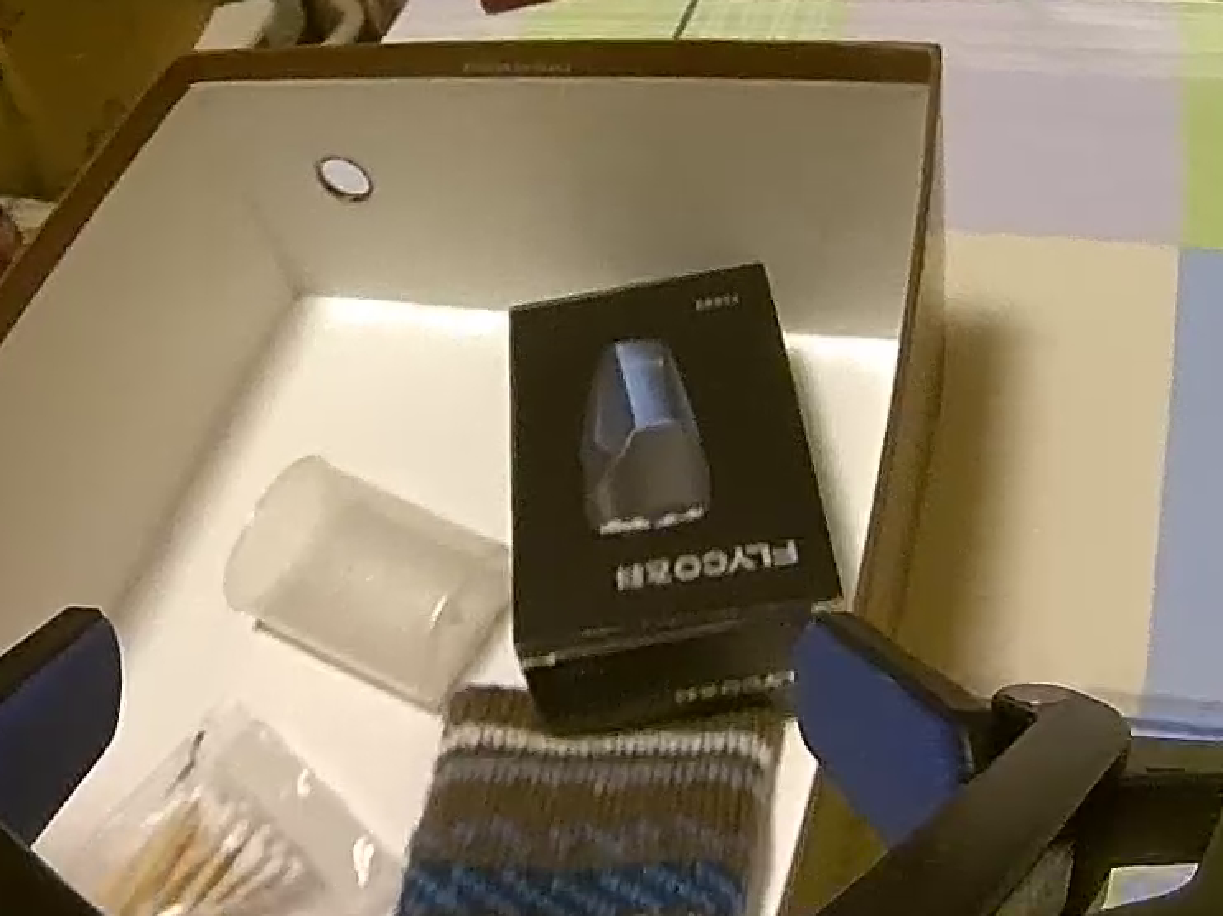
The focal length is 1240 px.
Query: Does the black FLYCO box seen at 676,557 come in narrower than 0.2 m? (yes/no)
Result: Yes
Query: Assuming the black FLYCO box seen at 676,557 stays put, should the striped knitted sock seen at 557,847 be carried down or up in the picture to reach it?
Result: Up
